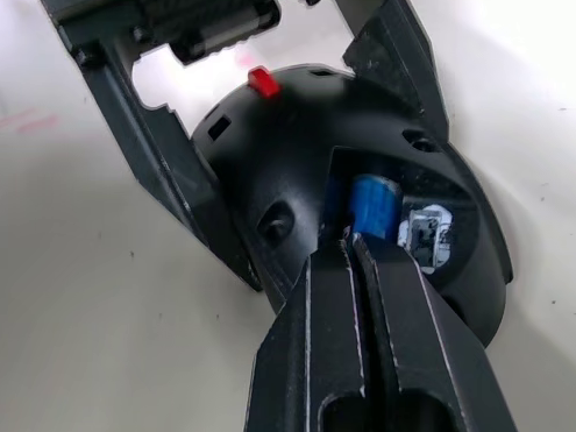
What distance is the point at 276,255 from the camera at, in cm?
~10.8 cm
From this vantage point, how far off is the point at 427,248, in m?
~0.108 m
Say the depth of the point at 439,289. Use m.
~0.102 m
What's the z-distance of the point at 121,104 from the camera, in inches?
~4.3 in
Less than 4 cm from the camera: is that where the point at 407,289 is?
no
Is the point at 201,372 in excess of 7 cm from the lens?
yes
